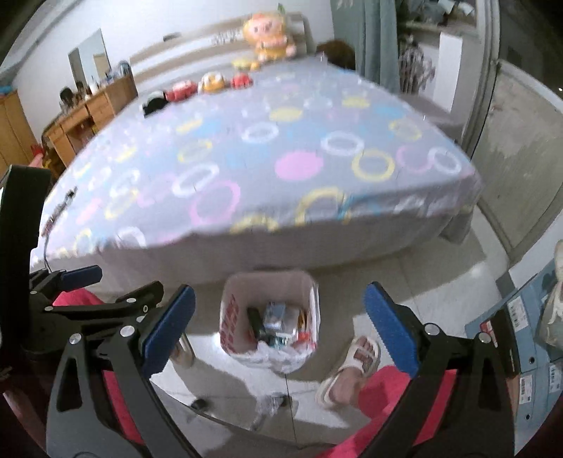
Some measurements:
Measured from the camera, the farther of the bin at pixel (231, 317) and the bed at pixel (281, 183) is the bin.
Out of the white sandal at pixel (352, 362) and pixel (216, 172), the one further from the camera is the white sandal at pixel (352, 362).
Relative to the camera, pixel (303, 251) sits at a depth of 0.418 m.
